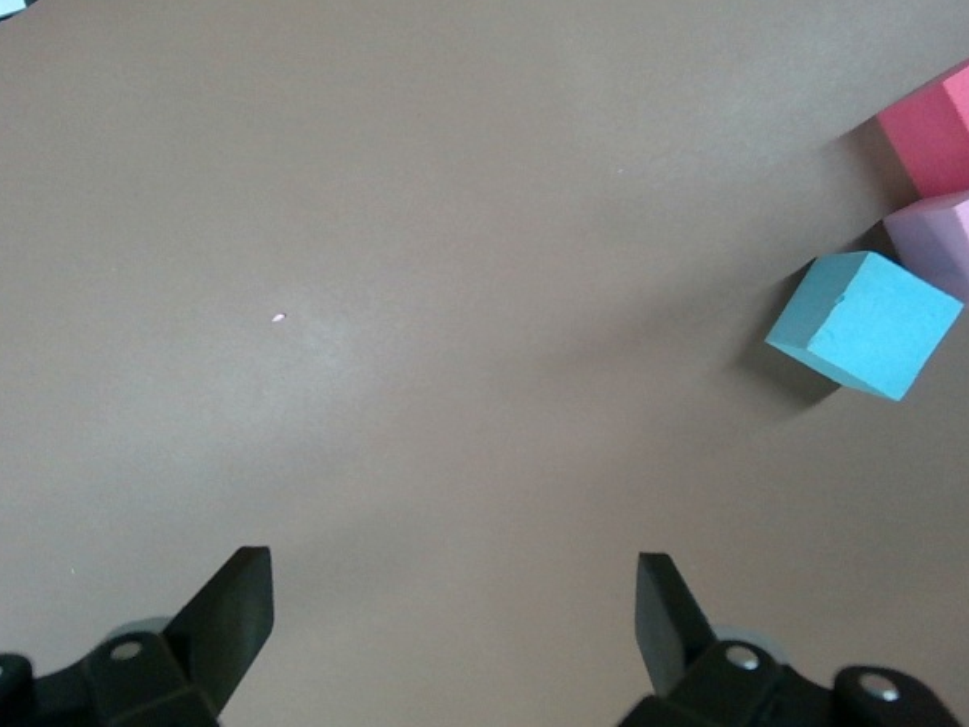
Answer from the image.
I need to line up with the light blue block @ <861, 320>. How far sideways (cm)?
For the light blue block @ <861, 320>: 20.6 centimeters to the right.
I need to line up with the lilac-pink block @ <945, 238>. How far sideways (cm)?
For the lilac-pink block @ <945, 238>: 25.5 centimeters to the right.
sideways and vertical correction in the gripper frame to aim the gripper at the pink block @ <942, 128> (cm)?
To line the gripper up with the pink block @ <942, 128> in its own frame, it should move 25.1 centimeters to the right and 16.6 centimeters up.
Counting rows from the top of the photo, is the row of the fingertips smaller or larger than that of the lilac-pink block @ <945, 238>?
The row number is larger for the fingertips.
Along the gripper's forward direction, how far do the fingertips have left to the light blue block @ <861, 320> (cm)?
17.1 centimeters in the pointing direction.
